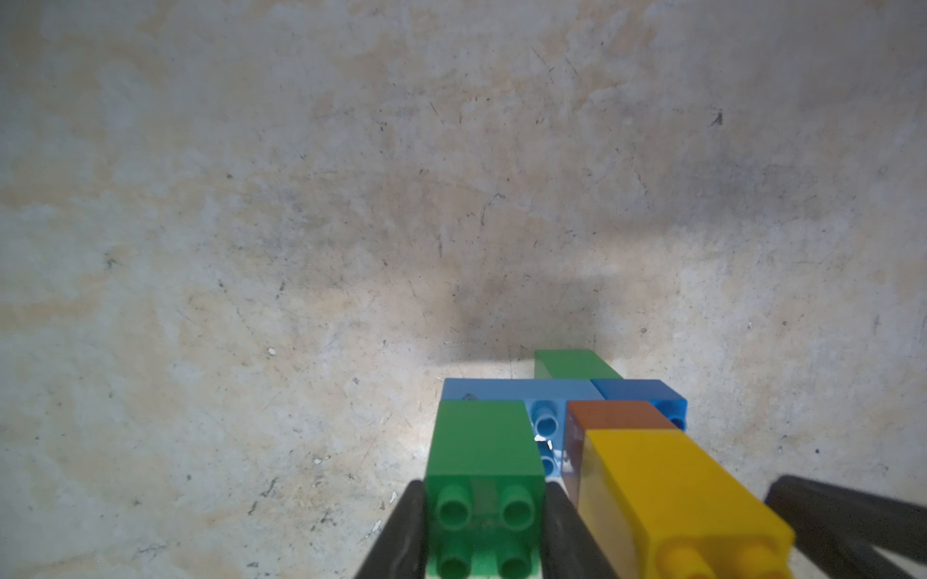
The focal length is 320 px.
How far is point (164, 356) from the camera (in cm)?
16.8
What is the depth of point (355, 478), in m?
0.19
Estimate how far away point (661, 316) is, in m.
0.17
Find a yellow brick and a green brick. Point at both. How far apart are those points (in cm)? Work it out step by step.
Yellow brick: pixel (674, 521), depth ≈ 6.7 cm
Green brick: pixel (484, 473), depth ≈ 7.5 cm
Difference across the image ≈ 3.9 cm
Depth difference = 7.5 − 6.7 = 0.8 cm
Total distance = √(difference across the image² + depth difference²) = √(3.9² + 0.8²) = 4.0 cm
